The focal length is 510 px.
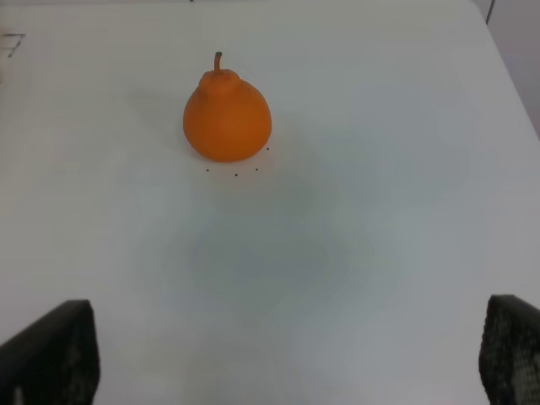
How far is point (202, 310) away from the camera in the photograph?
1.321 feet

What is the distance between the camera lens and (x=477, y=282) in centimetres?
40.9

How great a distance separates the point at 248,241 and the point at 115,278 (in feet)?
0.378

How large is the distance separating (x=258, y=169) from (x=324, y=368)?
20.7 cm

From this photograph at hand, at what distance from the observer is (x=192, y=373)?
37.1 centimetres

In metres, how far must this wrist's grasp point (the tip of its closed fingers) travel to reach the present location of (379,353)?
0.277

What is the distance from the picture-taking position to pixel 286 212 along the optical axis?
0.462 metres

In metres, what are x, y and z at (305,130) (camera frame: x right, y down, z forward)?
(0.038, -0.079, 0.531)

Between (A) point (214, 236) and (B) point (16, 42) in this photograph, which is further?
(B) point (16, 42)

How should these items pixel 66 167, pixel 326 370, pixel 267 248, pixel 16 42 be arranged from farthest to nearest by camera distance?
pixel 16 42 > pixel 66 167 > pixel 267 248 > pixel 326 370

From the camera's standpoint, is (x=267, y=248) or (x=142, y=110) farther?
(x=142, y=110)

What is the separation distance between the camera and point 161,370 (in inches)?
14.69

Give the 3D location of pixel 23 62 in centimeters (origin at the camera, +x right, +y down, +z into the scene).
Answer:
(-30.2, -17.7, 63.2)

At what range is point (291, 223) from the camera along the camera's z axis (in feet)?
1.488

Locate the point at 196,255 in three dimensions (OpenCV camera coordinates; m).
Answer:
(-0.062, 0.042, 0.436)

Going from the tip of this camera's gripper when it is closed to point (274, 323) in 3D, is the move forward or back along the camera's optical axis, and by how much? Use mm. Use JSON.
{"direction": "forward", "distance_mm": 273}

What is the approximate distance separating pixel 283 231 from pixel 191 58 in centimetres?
28.7

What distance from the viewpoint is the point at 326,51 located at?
2.031 ft

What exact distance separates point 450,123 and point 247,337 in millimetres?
309

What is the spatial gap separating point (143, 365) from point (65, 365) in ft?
0.952

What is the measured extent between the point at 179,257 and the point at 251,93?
0.166 metres

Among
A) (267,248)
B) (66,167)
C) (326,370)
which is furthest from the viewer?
(66,167)

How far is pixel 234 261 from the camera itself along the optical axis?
430 mm

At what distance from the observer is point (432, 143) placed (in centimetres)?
51.1

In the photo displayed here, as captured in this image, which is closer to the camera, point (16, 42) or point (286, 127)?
point (286, 127)

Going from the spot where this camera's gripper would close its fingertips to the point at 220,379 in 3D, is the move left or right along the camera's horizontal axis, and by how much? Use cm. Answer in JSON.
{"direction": "left", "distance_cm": 3.9}

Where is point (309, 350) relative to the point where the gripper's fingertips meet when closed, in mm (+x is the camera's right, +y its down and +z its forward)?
(26, 76, 258)
